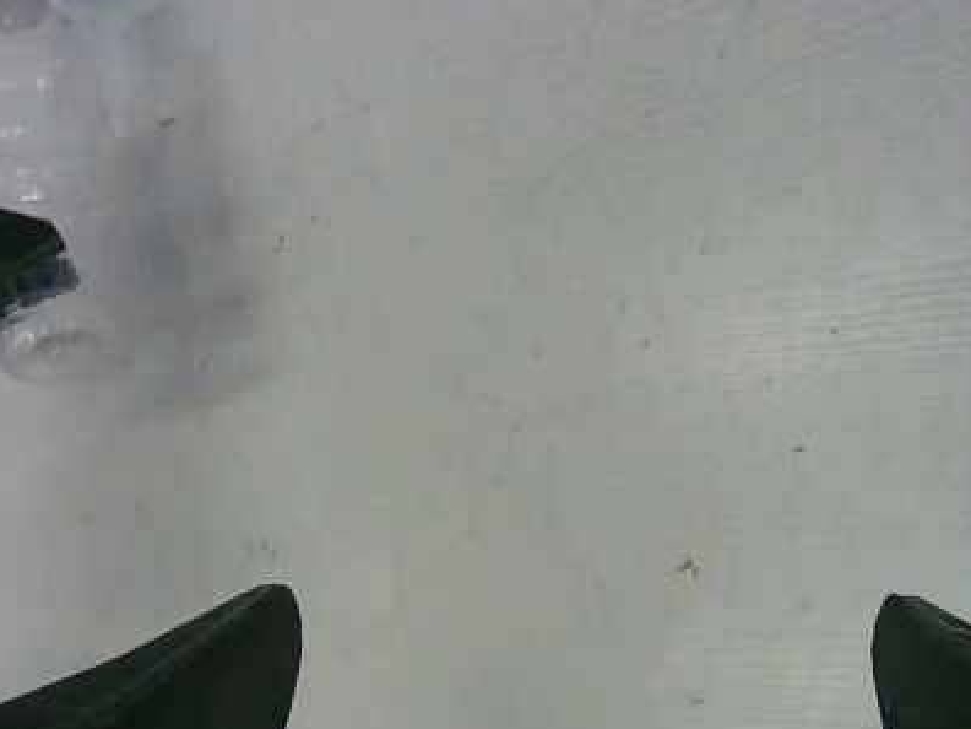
Which way should I jog the tool to line it up with the bottle near x=20, y=87, left or right? Reply in plain English.
Left!

How far must you still advance to be level with the bottle near x=20, y=87, in centimeters? Reply in plain English.
34.6 cm.

